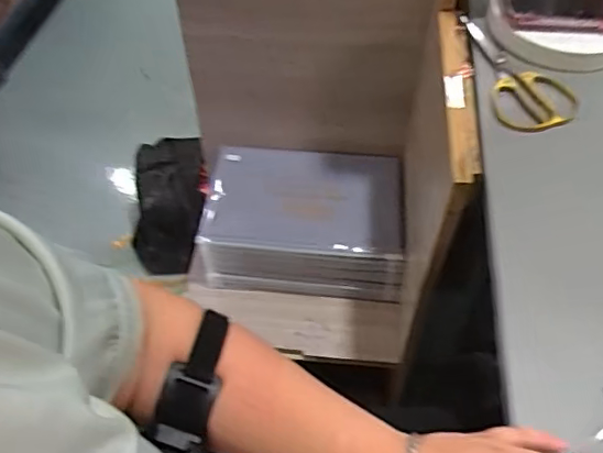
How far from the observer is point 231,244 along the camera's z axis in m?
0.894

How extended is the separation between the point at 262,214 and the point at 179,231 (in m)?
0.422

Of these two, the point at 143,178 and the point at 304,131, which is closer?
the point at 304,131

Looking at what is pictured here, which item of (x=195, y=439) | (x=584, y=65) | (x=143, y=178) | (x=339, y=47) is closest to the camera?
(x=195, y=439)

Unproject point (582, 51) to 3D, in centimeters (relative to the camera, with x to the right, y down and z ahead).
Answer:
(30.0, -18.7, 65.7)

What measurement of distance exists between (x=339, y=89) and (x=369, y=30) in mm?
98

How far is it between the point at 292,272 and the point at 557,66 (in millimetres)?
459

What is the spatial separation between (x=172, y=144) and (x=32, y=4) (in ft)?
2.505

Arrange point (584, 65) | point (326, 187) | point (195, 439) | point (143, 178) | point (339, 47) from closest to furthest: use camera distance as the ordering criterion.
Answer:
point (195, 439) < point (584, 65) < point (339, 47) < point (326, 187) < point (143, 178)

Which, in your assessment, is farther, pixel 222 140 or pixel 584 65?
pixel 222 140

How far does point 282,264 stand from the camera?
0.912m

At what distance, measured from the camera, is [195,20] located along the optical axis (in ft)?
2.748

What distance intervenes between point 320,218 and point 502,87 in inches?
14.04

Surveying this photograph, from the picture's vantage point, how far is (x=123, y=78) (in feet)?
5.778

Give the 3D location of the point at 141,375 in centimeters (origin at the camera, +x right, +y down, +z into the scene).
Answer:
(-9.9, 9.2, 38.2)

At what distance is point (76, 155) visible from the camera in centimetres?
169.5

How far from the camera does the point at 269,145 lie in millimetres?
1003

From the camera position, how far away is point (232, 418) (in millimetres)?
390

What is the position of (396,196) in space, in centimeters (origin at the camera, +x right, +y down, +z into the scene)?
(16.0, -5.1, 103.8)

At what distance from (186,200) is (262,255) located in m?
0.421

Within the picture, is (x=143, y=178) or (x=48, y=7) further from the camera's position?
(x=48, y=7)

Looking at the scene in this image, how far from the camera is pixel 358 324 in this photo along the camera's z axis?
36.56 inches

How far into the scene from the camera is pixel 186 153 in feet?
4.423
